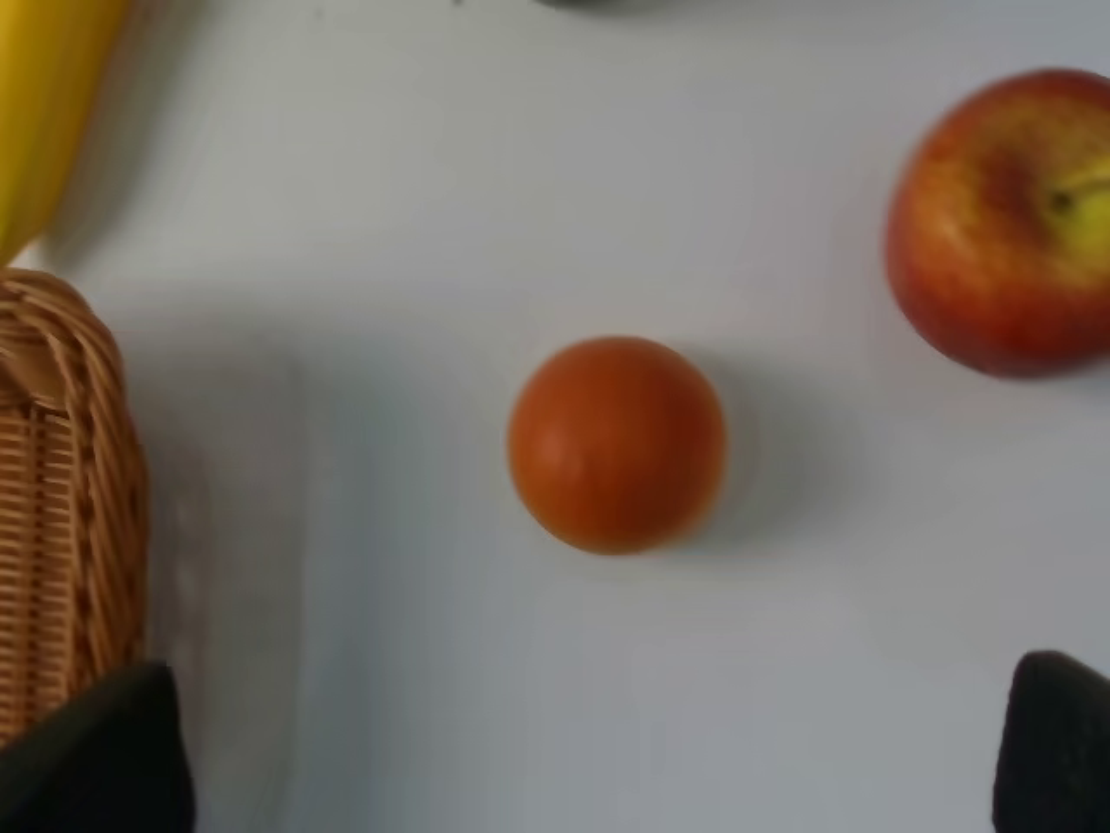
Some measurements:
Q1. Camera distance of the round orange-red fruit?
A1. The camera is 31.5 cm from the round orange-red fruit.

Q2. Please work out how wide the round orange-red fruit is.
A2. That'd be about 6.8 cm.

